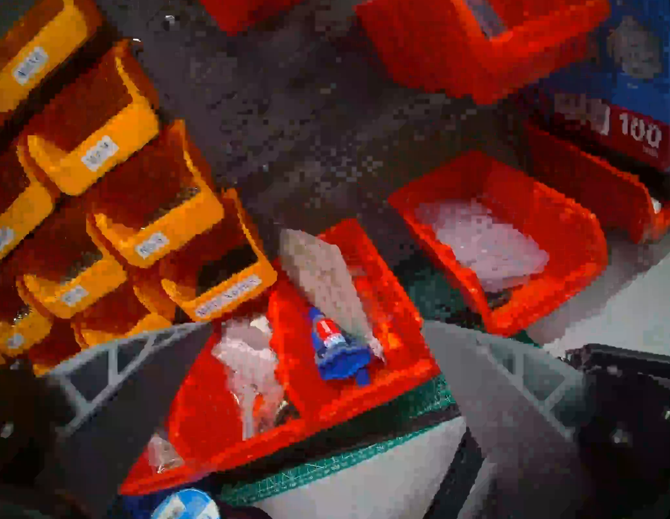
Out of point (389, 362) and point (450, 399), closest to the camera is point (389, 362).
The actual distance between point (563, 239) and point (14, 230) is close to 43.4 cm.
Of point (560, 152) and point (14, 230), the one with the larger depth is point (560, 152).
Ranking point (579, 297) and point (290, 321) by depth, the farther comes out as point (579, 297).
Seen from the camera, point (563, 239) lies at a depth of 23.6 cm.
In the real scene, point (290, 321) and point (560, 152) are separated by 29.2 cm, point to point.
